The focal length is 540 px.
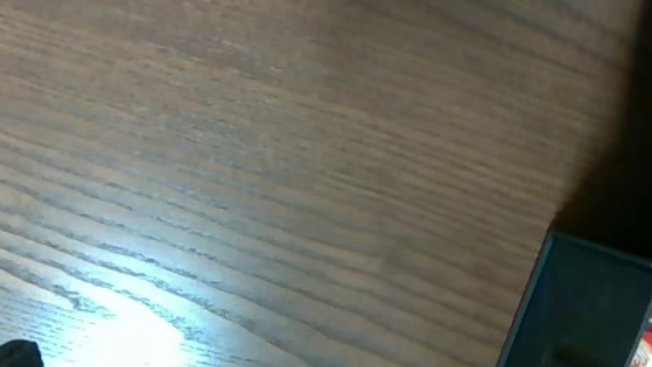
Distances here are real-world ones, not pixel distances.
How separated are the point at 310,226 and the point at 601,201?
15.7 centimetres

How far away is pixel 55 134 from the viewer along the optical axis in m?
0.263

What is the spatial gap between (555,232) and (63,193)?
0.854ft

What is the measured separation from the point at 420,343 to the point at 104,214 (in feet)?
0.596

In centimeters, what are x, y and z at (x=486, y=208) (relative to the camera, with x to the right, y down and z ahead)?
(8.4, 1.3, 29.0)

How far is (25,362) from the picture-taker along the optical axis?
0.285ft

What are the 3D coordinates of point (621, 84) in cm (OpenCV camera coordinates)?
(15.5, -5.2, 29.1)

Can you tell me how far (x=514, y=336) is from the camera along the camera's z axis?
11.75 inches

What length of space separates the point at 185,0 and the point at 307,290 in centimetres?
16.2

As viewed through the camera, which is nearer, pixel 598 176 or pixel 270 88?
pixel 270 88

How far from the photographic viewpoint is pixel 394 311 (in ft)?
0.955

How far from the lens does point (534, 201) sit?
0.961 feet

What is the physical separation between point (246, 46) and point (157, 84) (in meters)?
0.049

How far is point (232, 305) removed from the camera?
282 mm

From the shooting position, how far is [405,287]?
0.290m

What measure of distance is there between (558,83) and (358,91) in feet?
0.347

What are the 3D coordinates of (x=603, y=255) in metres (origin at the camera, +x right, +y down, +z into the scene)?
(0.125, 0.033, 0.250)

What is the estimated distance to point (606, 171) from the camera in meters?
0.295

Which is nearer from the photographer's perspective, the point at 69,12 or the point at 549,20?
the point at 69,12

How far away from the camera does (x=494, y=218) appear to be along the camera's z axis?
0.956ft
